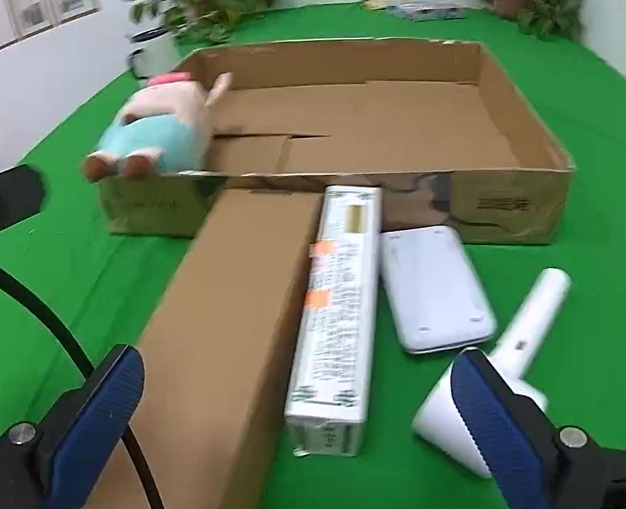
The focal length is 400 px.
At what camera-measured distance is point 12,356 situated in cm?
26.0

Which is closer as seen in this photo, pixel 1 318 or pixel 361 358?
pixel 361 358

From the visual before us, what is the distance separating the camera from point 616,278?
0.876ft

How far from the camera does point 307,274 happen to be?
0.25 meters

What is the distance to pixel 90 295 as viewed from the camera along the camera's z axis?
0.30 meters

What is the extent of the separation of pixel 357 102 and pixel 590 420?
1.438 ft

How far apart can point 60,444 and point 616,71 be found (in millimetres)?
994

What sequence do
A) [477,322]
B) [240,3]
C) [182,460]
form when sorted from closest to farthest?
[182,460] < [477,322] < [240,3]

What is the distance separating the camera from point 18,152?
157.6 centimetres

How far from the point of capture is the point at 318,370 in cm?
18.4

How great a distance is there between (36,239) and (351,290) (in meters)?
0.36

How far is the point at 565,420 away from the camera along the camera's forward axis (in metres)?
0.20

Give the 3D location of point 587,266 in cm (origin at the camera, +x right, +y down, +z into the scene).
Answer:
(22.8, 1.3, 28.0)

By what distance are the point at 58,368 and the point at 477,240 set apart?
34.1 cm

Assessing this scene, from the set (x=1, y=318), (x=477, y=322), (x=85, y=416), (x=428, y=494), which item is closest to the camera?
(x=85, y=416)

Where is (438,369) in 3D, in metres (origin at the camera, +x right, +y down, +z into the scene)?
(0.078, 0.072, 0.237)

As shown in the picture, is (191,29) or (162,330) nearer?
(162,330)

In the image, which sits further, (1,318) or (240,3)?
(240,3)

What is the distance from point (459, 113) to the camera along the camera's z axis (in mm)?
453

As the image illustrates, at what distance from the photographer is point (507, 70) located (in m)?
0.59

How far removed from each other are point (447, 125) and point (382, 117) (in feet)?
0.26

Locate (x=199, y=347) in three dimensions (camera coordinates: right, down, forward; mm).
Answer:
(-57, 48, 198)

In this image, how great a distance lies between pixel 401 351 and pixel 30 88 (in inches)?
72.76
